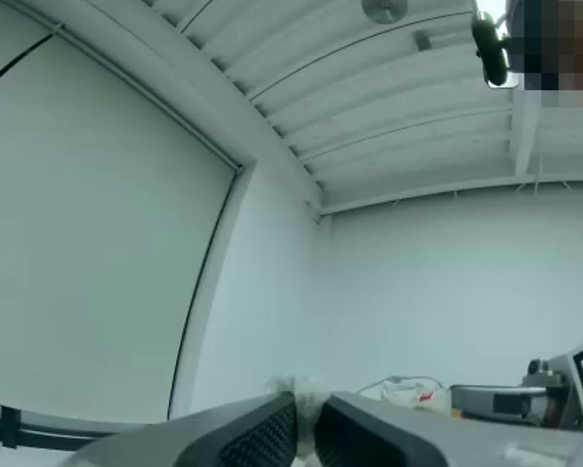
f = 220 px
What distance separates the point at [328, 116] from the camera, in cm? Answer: 173.5 cm
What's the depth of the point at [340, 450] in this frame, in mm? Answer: 59 mm
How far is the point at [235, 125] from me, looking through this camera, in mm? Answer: 1663 mm
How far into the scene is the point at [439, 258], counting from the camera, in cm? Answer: 162.9 cm
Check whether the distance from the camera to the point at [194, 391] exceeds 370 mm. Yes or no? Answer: yes
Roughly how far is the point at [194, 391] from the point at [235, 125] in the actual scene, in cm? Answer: 186.7 cm
